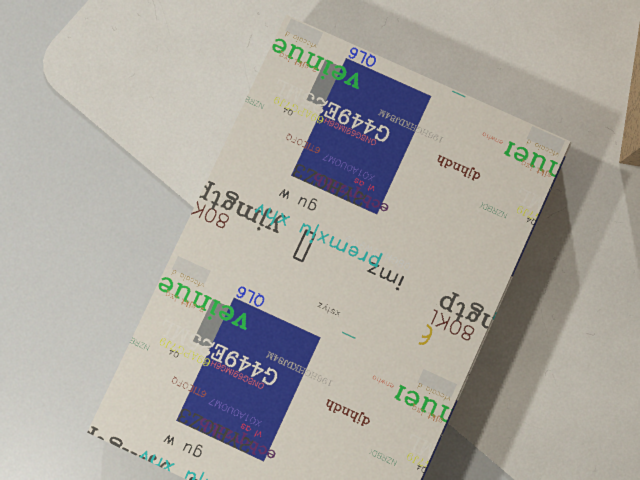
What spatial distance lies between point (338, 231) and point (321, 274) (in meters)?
0.020

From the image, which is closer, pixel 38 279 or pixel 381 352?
pixel 381 352

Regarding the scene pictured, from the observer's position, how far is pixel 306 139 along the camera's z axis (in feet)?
1.706

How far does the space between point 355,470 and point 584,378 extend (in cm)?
11.4

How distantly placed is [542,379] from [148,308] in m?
0.178

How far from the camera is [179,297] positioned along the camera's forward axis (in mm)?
512

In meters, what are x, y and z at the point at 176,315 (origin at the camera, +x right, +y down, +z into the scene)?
(-0.061, 0.032, 0.511)

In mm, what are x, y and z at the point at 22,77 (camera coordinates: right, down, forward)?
(-138, -75, 554)

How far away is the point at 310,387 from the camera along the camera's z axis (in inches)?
19.98

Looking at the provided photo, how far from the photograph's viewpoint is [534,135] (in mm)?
520

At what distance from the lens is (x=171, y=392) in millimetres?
508

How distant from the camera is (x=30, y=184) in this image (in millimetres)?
548

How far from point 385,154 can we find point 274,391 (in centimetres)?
11.3

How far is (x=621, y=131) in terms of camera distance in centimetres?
54.8

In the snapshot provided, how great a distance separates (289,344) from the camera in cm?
51.0

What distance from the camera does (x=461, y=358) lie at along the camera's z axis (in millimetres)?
509

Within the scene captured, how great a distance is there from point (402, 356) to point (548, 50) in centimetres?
16.1

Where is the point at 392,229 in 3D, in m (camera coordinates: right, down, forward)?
(0.031, -0.005, 0.515)

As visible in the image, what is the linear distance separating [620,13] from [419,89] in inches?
4.28
